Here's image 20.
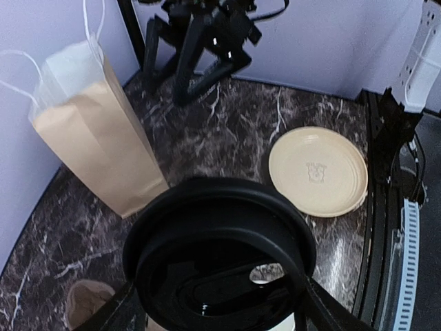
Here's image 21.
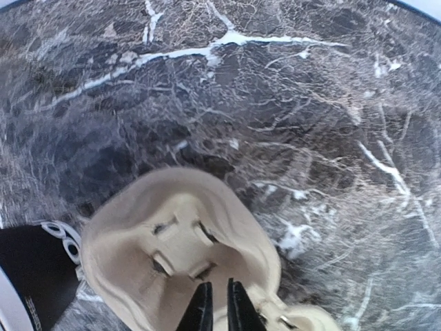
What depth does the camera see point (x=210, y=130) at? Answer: Around 165 millimetres.
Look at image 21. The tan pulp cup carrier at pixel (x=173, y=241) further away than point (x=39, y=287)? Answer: Yes.
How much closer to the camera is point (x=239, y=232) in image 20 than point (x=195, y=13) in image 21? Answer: 92 millimetres.
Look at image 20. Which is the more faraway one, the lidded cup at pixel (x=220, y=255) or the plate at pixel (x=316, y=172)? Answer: The plate.
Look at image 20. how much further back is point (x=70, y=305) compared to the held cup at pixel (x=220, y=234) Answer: Around 223 millimetres.
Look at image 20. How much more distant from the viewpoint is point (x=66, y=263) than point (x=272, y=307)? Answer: Around 299 millimetres.
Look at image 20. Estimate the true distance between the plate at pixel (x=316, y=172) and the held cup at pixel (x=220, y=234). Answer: Around 407 millimetres.
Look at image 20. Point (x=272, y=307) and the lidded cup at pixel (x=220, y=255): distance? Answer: Around 36 millimetres.
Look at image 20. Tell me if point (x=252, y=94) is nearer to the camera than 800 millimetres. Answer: Yes.
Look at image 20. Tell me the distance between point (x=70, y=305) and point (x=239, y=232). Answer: Around 397 millimetres.
